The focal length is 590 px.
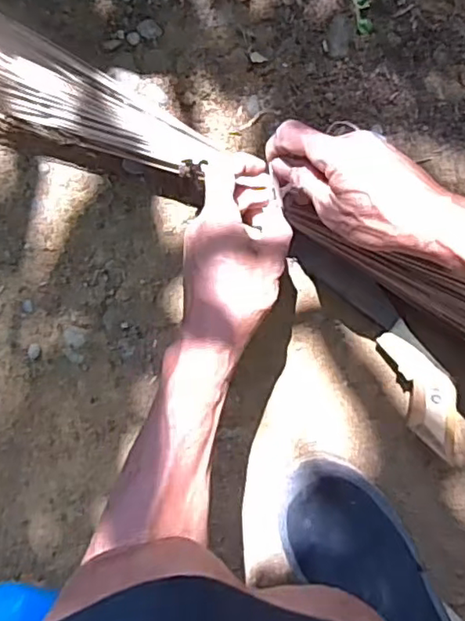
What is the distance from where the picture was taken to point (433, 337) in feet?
1.843

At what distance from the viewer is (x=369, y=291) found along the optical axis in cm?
56.3

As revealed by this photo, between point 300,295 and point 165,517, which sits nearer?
point 165,517

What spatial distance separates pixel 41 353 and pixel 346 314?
306 millimetres

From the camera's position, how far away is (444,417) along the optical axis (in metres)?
0.537

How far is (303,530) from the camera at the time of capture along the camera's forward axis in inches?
23.28

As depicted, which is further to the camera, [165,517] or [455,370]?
[455,370]

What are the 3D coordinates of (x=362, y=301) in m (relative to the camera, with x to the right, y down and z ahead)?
(0.125, -0.011, 0.565)

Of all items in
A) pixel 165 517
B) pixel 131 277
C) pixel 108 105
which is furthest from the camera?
pixel 131 277

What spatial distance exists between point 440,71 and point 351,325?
0.264 meters

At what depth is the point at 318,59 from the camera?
21.54 inches

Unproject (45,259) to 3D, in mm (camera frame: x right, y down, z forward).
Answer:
(-191, -54, 604)

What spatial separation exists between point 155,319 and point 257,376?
0.115 m

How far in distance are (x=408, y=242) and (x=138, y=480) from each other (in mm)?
246

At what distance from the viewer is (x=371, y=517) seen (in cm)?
56.6

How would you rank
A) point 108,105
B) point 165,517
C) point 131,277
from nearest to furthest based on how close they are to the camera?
1. point 165,517
2. point 108,105
3. point 131,277

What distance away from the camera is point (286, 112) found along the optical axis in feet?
1.848

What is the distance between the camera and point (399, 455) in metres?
0.597

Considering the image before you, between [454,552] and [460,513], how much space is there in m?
0.046

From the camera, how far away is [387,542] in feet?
1.838

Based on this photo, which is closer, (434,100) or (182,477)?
(182,477)

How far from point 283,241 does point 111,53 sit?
273 mm

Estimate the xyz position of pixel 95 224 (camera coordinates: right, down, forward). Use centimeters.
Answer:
(-14.0, -8.9, 59.5)
